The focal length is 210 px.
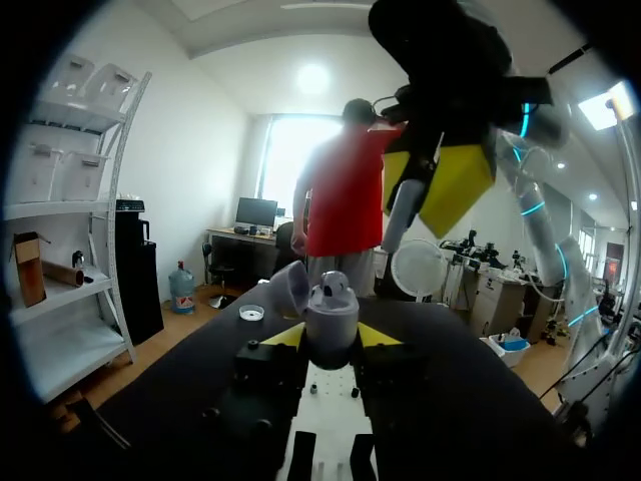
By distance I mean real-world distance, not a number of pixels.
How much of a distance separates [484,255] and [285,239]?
6.198 feet

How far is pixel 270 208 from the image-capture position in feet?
8.070

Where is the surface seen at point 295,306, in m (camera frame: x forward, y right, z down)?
(0.085, -0.014, 0.025)

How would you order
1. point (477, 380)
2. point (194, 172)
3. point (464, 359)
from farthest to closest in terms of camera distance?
point (194, 172) → point (464, 359) → point (477, 380)

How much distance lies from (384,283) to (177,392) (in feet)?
4.912

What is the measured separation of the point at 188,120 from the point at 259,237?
1478 mm

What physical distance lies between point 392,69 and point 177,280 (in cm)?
279.5

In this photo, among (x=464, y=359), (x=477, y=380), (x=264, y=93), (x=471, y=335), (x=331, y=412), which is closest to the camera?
(x=331, y=412)

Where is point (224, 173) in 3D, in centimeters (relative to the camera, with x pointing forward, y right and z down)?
(231.3, -132.4, -89.9)

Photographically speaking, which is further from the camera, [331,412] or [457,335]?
[457,335]

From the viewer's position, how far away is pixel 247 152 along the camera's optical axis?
8.707 ft

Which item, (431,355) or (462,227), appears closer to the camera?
(431,355)

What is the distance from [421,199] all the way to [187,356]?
1.277 ft

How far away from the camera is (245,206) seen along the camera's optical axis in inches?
97.97

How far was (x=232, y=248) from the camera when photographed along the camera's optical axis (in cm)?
256.8

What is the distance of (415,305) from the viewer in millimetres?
678

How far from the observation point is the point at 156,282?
1133mm

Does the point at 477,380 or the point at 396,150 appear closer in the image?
the point at 396,150

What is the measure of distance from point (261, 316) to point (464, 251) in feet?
7.462

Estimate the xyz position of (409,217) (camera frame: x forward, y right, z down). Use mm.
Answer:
(85, 34, -12)

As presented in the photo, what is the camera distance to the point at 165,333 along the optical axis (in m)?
1.170

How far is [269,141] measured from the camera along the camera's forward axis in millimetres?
2667

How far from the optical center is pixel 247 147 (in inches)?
104.26
